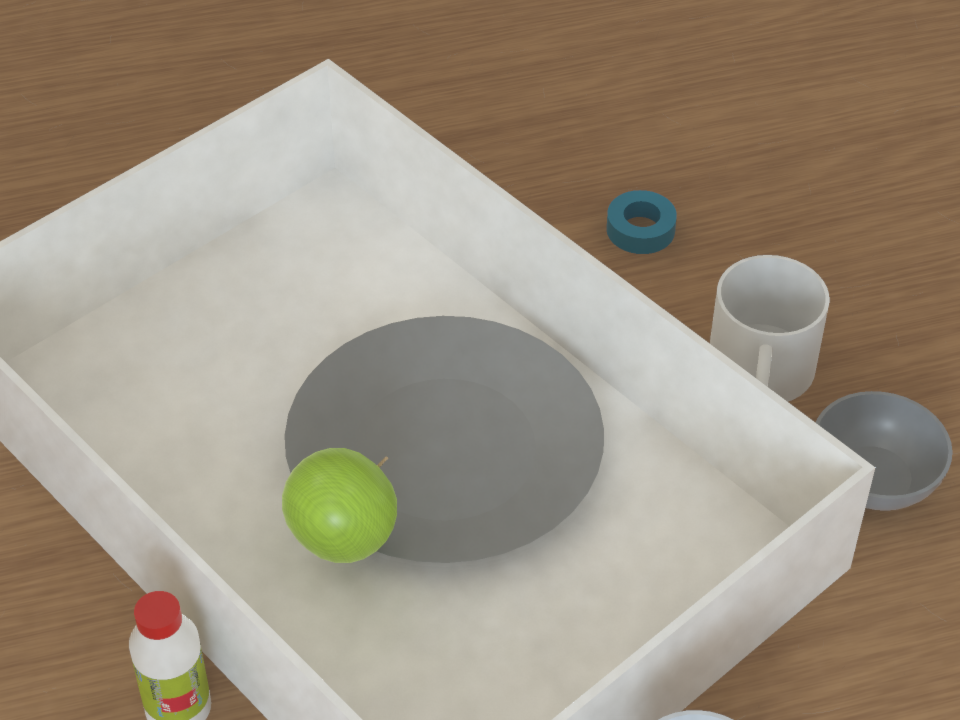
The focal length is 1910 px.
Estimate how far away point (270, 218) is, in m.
1.67
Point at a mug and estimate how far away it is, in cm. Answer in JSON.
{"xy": [772, 309], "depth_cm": 156.6}
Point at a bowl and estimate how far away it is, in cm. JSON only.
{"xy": [892, 445], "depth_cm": 149.1}
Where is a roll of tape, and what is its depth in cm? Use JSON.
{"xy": [645, 209], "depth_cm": 166.4}
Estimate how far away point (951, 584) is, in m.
1.41
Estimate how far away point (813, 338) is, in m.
1.49
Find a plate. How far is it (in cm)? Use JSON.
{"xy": [457, 431], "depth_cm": 150.0}
